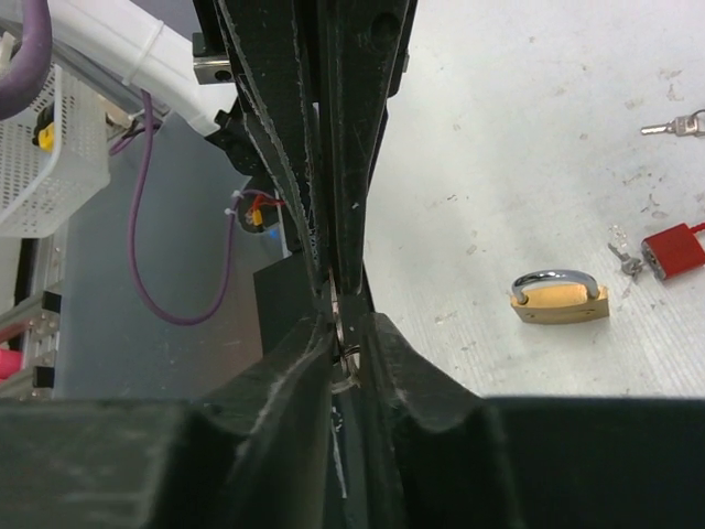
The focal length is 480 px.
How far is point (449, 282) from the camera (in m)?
0.450
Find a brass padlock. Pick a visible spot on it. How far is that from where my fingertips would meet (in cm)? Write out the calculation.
Where the fingertips would meet: pixel (344, 322), depth ≈ 14.9 cm
Brass padlock: pixel (573, 302), depth ≈ 34.2 cm
Ahead = object depth - fingertip depth = 34.2 - 14.9 = 19.3 cm
Right of the fingertips ≈ 16.0 cm
Down from the fingertips ≈ 1.0 cm
Straight-line distance = sqrt(ahead^2 + right^2 + down^2) = sqrt(19.3^2 + 16.0^2 + 1.0^2) = 25.1 cm
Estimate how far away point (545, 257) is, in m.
0.415
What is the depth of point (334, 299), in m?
0.159
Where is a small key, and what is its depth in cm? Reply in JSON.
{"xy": [683, 126], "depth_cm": 39.5}
